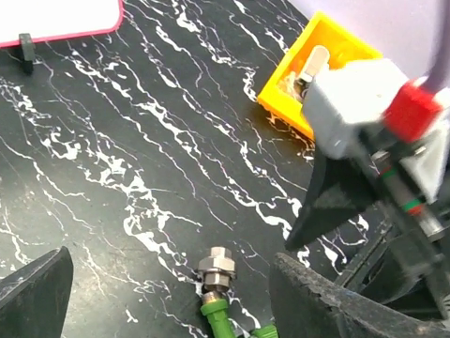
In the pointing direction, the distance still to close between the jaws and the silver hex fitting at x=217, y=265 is 13.8 cm.
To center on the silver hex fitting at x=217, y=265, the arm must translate right.
